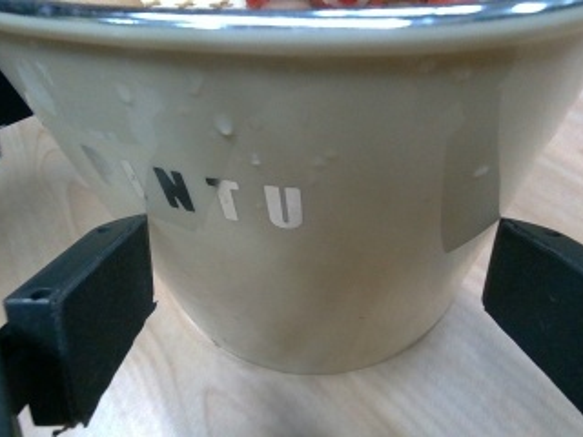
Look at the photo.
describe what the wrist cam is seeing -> A container with a shiny rim sits on a light wood-grain surface between two black gripper fingers.
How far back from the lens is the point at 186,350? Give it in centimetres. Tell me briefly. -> Looks like 15.5 cm.
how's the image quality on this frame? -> It's well lit but a bit soft and grainy.
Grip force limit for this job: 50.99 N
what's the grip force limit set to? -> 50.99 N
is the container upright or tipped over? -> upright
